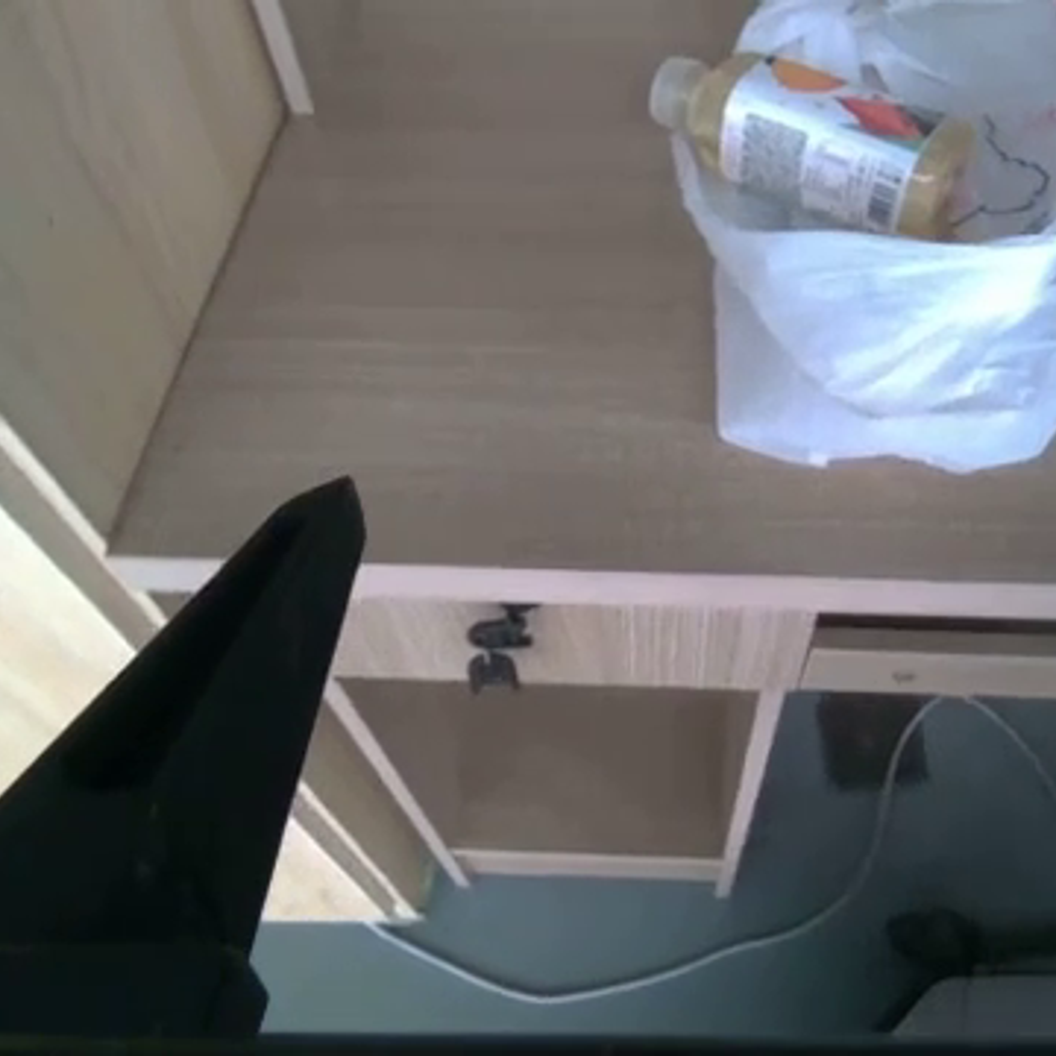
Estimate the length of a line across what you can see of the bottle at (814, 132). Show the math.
Real size ≈ 6.4 cm
Edges: (789, 201), (835, 77)
Size in pixels = sqrt((835 - 789)^2 + (201 - 77)^2) = 132 px
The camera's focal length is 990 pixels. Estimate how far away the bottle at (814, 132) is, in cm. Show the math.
Distance from the camera = focal length * real size / size in pixels = 990 * 6.4 / 132 = 48.0 cm
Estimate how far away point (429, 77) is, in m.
0.606
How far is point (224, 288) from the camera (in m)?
0.503
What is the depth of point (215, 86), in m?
0.498
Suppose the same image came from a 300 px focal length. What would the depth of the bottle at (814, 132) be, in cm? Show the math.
Distance from the camera = focal length * real size / size in pixels = 300 * 6.4 / 132 = 14.5 cm
